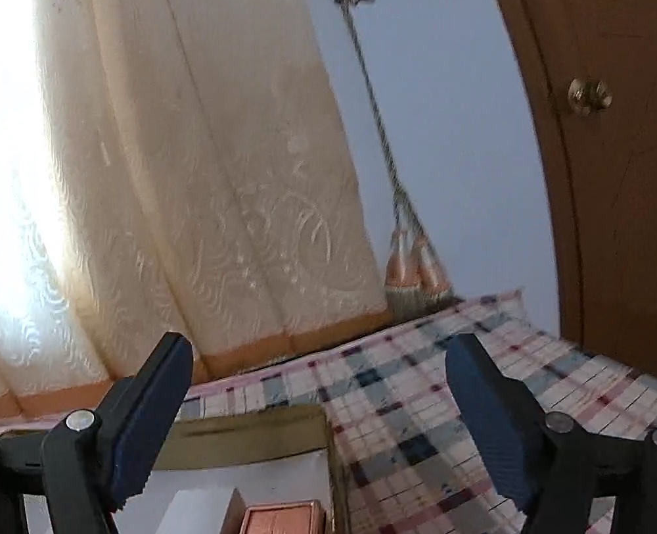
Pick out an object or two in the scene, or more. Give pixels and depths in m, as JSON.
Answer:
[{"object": "wooden door", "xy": [629, 106], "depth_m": 0.577}]

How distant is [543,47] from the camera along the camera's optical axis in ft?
1.694

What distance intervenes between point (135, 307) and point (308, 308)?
0.179 meters

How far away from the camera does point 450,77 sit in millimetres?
478

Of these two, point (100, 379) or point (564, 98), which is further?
point (564, 98)

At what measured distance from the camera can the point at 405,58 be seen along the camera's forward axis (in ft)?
1.491

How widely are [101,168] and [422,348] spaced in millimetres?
348

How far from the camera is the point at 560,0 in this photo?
0.509 m

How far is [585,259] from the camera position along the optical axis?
601 millimetres

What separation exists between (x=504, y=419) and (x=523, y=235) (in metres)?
0.548

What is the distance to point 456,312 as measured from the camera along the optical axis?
1.384 ft

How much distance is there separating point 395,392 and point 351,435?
5.7 centimetres

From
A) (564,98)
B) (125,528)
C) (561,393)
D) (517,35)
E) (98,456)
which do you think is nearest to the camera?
(98,456)

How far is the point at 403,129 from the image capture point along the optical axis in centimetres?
46.7

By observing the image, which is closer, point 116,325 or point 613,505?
point 613,505

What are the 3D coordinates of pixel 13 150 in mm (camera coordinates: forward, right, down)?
(301, -316, -108)

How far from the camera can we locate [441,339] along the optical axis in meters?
0.381

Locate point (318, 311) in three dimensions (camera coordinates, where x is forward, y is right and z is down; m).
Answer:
(0.429, -0.010, 0.047)
